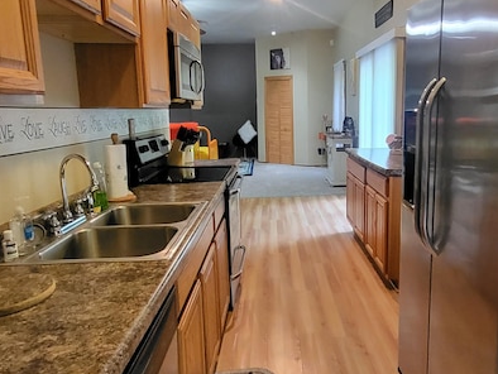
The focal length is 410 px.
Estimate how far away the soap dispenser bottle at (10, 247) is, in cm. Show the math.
Edges: (7, 229), (11, 260)
Real size ≈ 10.0 cm
Apparent size = √((11 - 7)² + (260 - 229)²) = 31 px
Depth = focal length · real size / apparent size = 410 · 10.0 / 31 = 132.3 cm
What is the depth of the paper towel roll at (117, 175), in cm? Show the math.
Edges: (112, 144), (119, 200)
Real size ≈ 28.4 cm
Apparent size = √((119 - 112)² + (200 - 144)²) = 56 px
Depth = focal length · real size / apparent size = 410 · 28.4 / 56 = 207.9 cm
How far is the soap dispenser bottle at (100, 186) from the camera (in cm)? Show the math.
Edges: (95, 162), (102, 211)
Real size ≈ 23.6 cm
Apparent size = √((102 - 95)² + (211 - 162)²) = 49 px
Depth = focal length · real size / apparent size = 410 · 23.6 / 49 = 197.5 cm
